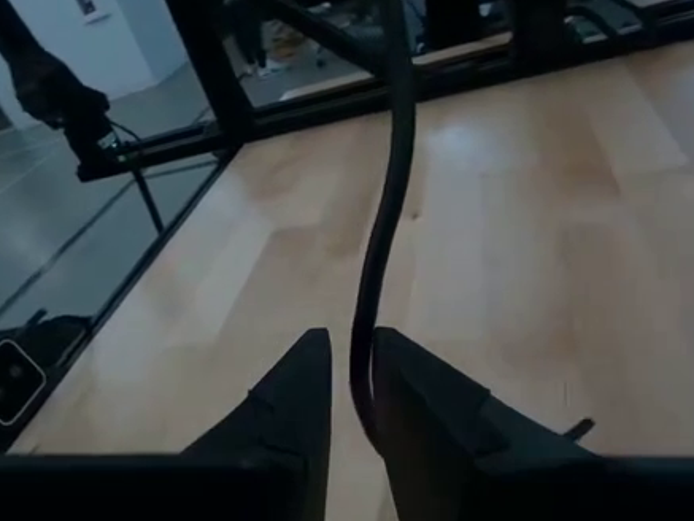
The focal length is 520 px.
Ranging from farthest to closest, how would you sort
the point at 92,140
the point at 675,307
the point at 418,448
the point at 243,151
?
the point at 92,140
the point at 243,151
the point at 675,307
the point at 418,448

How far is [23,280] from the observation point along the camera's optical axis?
2.300 metres

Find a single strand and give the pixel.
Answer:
(391, 181)

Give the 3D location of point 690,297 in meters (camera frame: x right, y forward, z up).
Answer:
(0.164, 0.261, -0.018)

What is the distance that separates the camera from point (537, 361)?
25.4 centimetres

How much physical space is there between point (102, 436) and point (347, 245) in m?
0.207

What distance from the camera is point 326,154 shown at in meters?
0.541

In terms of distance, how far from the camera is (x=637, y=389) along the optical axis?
0.229m

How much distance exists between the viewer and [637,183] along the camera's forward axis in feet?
1.141

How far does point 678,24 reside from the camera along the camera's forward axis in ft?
1.637

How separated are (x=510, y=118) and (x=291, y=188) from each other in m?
0.210

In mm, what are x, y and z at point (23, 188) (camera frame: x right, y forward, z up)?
(-2273, 3431, 507)

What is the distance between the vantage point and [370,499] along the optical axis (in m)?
0.219

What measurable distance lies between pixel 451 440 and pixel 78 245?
274.4 cm

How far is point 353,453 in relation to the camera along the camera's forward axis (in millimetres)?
239

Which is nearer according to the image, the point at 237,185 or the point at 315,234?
the point at 315,234

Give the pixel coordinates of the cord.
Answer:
[364, 378]

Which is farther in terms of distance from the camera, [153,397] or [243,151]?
[243,151]

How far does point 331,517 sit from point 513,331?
13.0 centimetres
